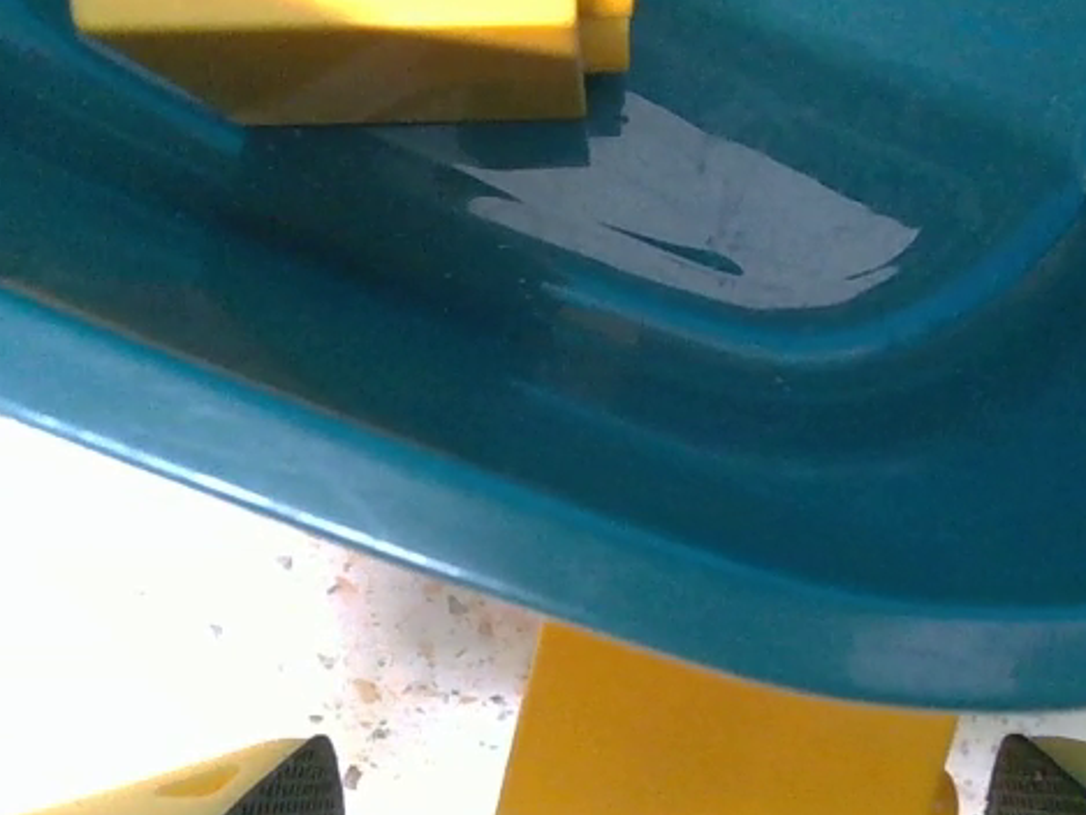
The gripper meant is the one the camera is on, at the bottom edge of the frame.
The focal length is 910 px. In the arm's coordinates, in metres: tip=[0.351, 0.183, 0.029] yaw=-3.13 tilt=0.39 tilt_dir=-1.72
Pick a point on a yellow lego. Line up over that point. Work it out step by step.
Yellow lego: pixel (718, 774)
Going straight down, the gripper lands at: (665, 783)
Offset right in the image: about 0.004 m
Offset up in the image: about 0.006 m
Image right, in the arm's axes = (cos(yaw), sin(yaw)) = (cos(-3.13), sin(-3.13)) = (-1.000, -0.012)
Image up, in the arm's axes = (-sin(yaw), cos(yaw)) = (0.012, -1.000)
Move = offset right * image right + offset up * image up = 0.004 * (-1.000, -0.012) + 0.006 * (0.012, -1.000) = (-0.004, -0.006) m
New position = tip + move = (0.351, 0.183) + (-0.004, -0.006) = (0.347, 0.177) m
Length of the move = sqrt((-0.004)^2 + (-0.006)^2) = 0.007 m
Already lined up (within 0.02 m)? 0.007 < 0.02, so yes
